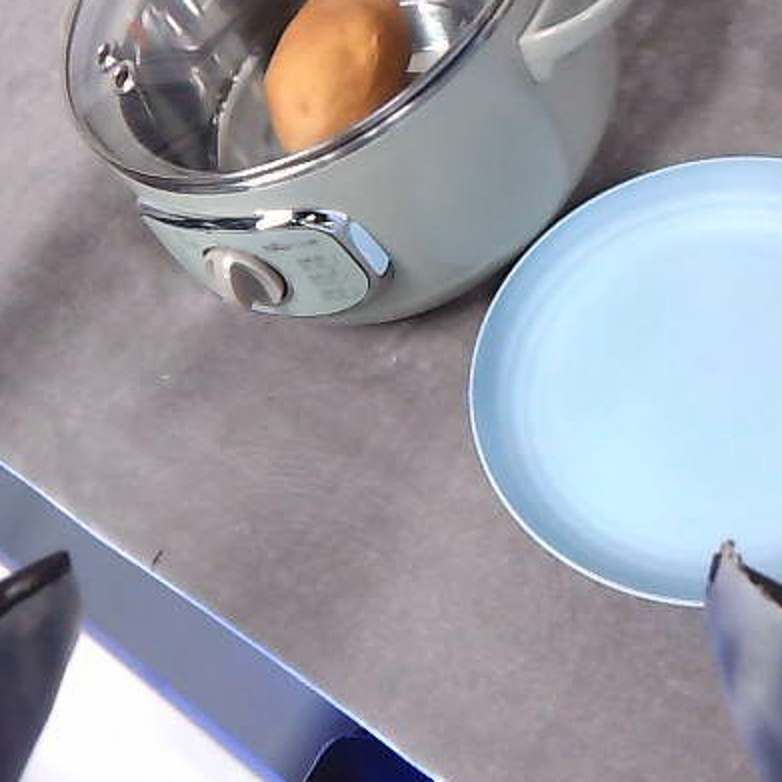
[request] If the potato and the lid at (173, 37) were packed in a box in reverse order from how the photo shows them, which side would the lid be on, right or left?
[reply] right
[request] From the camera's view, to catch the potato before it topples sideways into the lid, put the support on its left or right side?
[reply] left
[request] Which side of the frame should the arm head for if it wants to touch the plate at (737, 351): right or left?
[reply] right
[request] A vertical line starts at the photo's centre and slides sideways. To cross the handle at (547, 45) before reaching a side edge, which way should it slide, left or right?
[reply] right
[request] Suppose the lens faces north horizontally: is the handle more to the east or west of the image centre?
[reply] east
